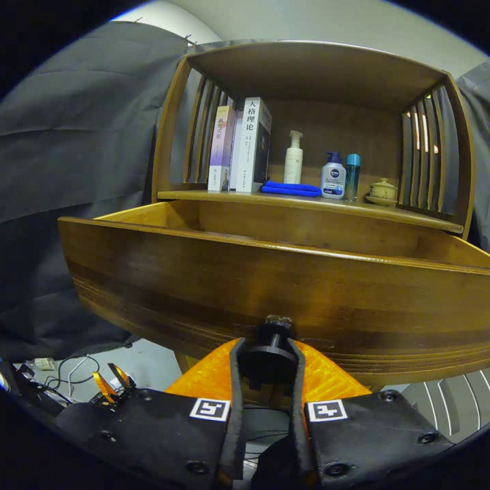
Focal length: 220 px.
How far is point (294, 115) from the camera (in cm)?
56.4
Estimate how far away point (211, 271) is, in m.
0.149
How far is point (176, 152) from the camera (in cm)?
83.9
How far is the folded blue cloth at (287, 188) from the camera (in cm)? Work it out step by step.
Real span: about 13.8 cm
Opposite edges: (261, 186), (321, 192)
Apparent span = sqrt((321 - 261)^2 + (192 - 186)^2) = 60 px
Depth = focal length * real span / apparent span = 220 * 13.8 / 60 = 50.6 cm
